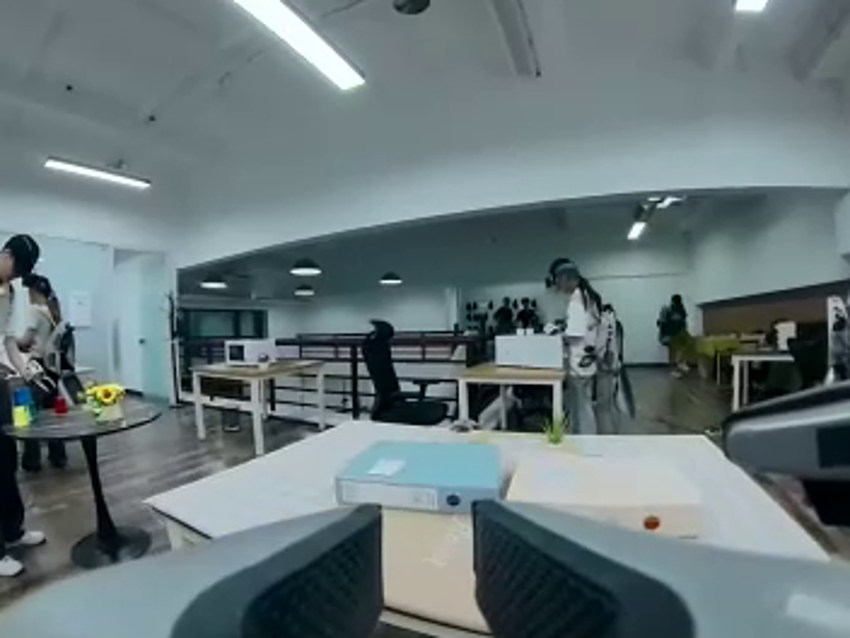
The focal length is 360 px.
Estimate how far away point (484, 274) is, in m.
5.426
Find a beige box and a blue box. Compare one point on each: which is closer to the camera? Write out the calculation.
Beige box: at (616, 484), depth ≈ 55.5 cm
Blue box: at (423, 474), depth ≈ 67.7 cm
Depths: 55.5 < 67.7
Closer to the camera: beige box
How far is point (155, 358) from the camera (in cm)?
494.4
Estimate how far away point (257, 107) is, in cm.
359.3
